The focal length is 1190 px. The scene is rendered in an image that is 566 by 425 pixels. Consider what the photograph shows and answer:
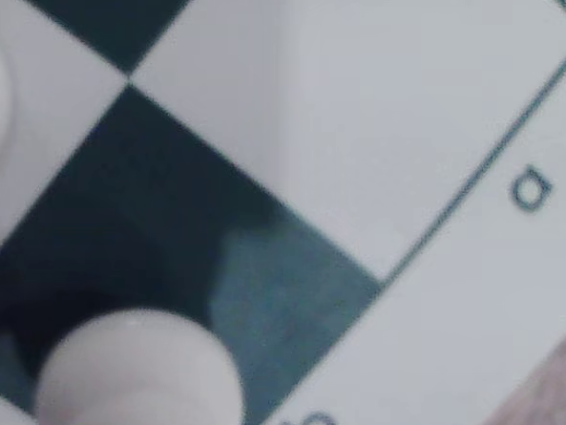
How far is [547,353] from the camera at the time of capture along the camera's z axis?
0.447 feet

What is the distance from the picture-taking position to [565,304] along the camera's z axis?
0.13 meters

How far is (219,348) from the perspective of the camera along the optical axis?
0.407ft

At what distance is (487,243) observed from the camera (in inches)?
5.12

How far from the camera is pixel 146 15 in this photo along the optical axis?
11.5cm

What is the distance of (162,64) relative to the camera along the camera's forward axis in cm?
11.7

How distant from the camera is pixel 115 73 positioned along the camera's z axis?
0.12 m

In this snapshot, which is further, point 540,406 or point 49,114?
point 540,406

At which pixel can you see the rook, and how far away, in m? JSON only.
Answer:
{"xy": [139, 393], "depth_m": 0.115}

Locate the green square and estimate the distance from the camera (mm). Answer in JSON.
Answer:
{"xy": [289, 304], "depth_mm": 128}

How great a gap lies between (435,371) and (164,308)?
1.29 inches

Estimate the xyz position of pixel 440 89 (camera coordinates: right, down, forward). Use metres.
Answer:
(0.017, -0.013, 0.123)

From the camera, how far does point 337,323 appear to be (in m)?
0.13

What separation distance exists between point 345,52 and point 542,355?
44mm

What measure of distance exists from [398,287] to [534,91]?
27mm

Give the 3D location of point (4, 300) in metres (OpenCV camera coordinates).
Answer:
(-0.029, 0.009, 0.123)
